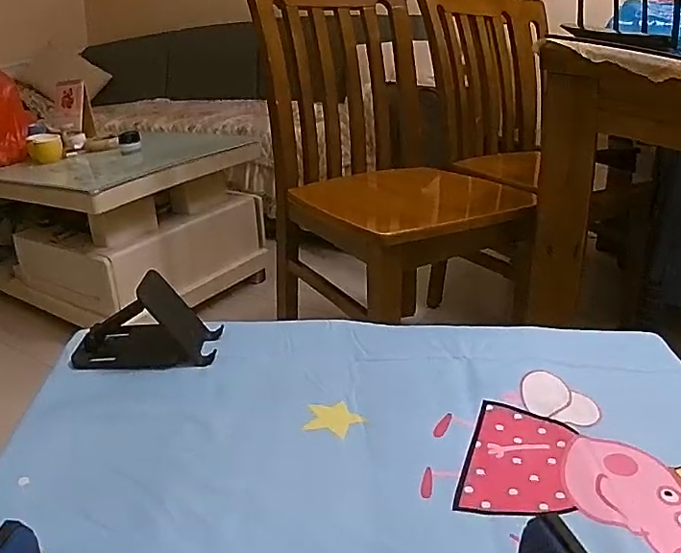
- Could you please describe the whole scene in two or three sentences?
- A light blue surface with a cartoon pig in a red polka-dot dress and a yellow star fills the foreground, with a black foldable stand at its far left corner. Behind it are wooden chairs beside a wooden table. Further back on the left, a pale coffee table holding a few small items stands in front of a sofa with a patterned cover.
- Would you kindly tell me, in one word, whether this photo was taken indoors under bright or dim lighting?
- Dim
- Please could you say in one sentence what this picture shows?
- The picture shows a living area with a black stand on a blue cartoon-printed surface in front, and wooden chairs, a coffee table and a sofa behind it.
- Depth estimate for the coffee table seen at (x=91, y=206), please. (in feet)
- It's 4.1 feet away.
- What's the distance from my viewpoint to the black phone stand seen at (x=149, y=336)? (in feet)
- Its depth is about 1.8 feet.
